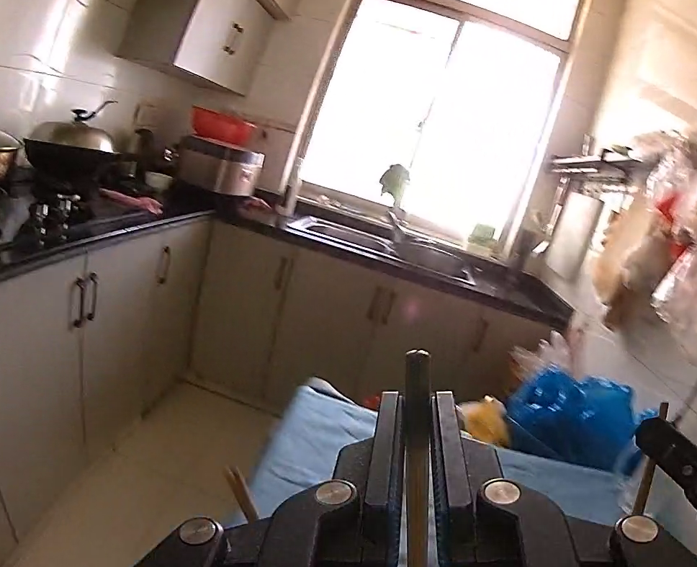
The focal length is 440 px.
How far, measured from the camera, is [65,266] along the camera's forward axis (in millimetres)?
863

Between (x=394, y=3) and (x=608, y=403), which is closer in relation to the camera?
(x=608, y=403)

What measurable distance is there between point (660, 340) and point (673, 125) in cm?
72.6

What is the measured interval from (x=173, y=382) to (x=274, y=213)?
833 millimetres

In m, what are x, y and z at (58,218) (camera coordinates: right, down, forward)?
(-0.743, -0.162, 0.939)

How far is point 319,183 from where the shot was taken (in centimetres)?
224.5

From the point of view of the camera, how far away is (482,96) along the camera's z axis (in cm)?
201.1

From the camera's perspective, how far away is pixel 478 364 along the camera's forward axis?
1.637 m

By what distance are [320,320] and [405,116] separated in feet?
3.697

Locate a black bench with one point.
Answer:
[27, 250]

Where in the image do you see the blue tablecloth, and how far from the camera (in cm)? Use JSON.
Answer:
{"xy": [306, 444], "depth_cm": 59.7}

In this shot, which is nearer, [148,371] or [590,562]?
[590,562]

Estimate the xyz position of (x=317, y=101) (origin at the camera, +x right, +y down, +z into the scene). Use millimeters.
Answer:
(-177, -920, 2118)

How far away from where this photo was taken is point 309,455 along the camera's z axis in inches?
22.65

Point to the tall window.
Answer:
(448,97)

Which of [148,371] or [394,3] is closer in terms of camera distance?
[148,371]

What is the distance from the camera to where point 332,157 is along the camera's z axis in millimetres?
2207

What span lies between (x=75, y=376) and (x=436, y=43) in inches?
83.30

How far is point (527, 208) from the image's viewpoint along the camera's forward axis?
1.976m

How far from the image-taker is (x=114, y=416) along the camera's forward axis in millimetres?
1267
